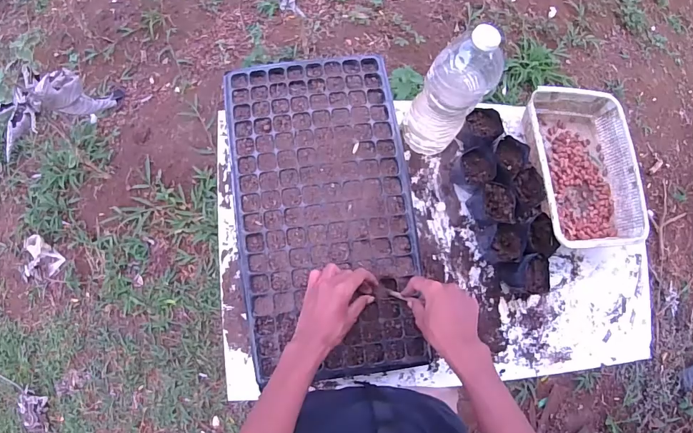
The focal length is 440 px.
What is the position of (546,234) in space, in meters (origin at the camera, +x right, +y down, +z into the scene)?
(0.336, 0.019, 0.684)

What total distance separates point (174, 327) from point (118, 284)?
26.6cm

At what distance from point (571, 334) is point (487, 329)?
176 mm

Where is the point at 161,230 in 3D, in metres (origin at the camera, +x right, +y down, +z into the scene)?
(-0.632, 0.031, 1.415)

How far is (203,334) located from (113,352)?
1.126 feet

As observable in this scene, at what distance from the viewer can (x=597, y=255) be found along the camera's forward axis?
74.6 centimetres

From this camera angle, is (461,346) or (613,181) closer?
(461,346)

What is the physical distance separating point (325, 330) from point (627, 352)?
24.49 inches

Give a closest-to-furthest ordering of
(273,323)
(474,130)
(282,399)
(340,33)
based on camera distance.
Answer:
1. (282,399)
2. (273,323)
3. (474,130)
4. (340,33)

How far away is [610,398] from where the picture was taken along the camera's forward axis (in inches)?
51.30

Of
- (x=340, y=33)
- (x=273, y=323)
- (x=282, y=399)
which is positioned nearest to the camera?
(x=282, y=399)

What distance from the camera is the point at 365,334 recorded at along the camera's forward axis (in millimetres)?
640

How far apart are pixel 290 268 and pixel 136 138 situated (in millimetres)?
1117

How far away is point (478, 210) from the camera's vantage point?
70.4 centimetres

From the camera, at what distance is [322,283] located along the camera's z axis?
59.2 cm

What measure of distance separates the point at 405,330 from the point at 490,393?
211mm

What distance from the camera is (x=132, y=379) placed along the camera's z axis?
4.278 ft

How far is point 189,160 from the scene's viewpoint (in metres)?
1.45

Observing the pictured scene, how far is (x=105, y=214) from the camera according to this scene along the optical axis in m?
1.41

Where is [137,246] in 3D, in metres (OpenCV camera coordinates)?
(-0.721, 0.085, 1.398)

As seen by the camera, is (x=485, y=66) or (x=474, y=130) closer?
(x=485, y=66)

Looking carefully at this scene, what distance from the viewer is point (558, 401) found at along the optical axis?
1.30m
